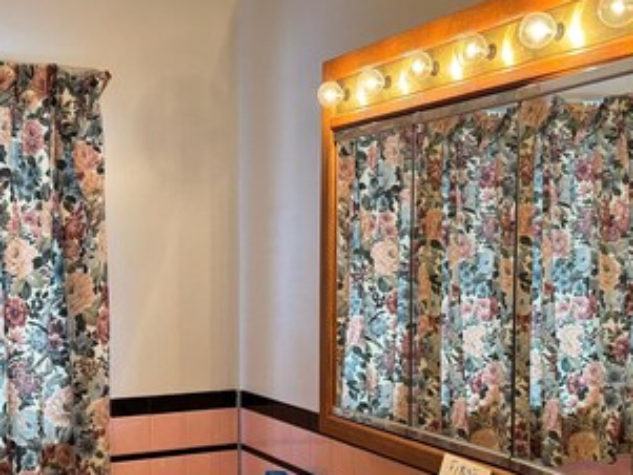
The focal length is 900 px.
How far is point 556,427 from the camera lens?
1461 mm

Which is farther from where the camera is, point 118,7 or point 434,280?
point 118,7

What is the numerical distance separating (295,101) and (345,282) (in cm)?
56

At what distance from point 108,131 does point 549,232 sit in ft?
4.45

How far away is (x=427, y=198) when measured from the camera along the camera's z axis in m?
1.78

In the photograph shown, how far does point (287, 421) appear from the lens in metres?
2.33

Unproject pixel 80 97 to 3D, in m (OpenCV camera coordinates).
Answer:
(-0.61, -0.36, 2.32)

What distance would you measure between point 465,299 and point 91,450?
1144mm

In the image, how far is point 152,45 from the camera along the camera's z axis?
2500 millimetres

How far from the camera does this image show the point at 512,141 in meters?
1.58

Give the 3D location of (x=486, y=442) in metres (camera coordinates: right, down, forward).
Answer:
(0.30, 0.36, 1.60)

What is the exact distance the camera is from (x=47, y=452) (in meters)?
2.28

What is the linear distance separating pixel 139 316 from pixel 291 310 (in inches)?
17.7

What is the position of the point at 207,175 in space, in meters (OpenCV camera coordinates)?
(-0.31, -0.17, 2.57)

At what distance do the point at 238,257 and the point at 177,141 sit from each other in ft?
1.21

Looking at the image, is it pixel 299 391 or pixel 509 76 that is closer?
pixel 509 76

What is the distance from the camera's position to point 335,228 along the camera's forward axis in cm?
202

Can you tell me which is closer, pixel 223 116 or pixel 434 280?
pixel 434 280

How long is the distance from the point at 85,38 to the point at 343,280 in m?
1.00

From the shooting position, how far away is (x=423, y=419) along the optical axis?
175 centimetres

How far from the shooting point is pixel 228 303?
259 cm
